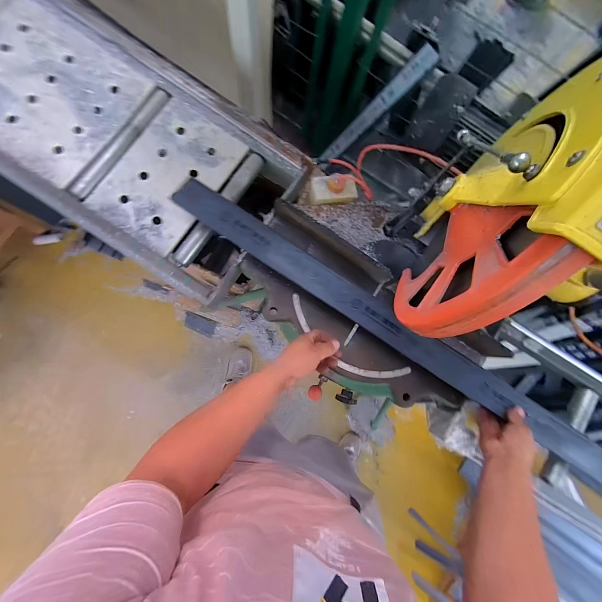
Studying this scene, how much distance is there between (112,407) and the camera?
1292 millimetres

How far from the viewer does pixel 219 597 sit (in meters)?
0.19

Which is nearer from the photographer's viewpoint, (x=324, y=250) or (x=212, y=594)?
(x=212, y=594)

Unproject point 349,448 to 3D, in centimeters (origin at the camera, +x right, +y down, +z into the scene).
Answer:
(21.3, 65.3, 123.1)

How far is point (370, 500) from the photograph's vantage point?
0.61 m

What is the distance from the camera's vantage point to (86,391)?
1267mm

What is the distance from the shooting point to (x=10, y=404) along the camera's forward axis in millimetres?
1219

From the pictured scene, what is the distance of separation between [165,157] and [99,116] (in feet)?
0.54

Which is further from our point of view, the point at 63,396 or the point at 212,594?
the point at 63,396

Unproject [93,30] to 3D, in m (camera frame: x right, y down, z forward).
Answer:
(-0.456, -0.597, 0.612)

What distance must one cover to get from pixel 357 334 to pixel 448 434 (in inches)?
11.42

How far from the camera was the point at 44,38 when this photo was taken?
0.60 metres

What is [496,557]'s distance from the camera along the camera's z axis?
355 mm

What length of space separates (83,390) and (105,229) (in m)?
1.06

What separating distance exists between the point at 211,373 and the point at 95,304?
61.7 cm

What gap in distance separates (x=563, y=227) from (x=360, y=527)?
0.38 metres

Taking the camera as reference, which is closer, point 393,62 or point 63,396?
point 393,62

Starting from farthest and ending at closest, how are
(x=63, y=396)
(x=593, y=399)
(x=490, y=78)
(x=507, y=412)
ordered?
(x=63, y=396)
(x=490, y=78)
(x=593, y=399)
(x=507, y=412)

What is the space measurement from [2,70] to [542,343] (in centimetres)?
128.9

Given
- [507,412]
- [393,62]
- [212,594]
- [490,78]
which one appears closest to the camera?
[212,594]

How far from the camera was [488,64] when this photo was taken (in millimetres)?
705

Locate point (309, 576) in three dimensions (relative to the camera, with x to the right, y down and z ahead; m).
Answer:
(0.007, 0.237, 0.239)

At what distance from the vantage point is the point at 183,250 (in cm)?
59.0
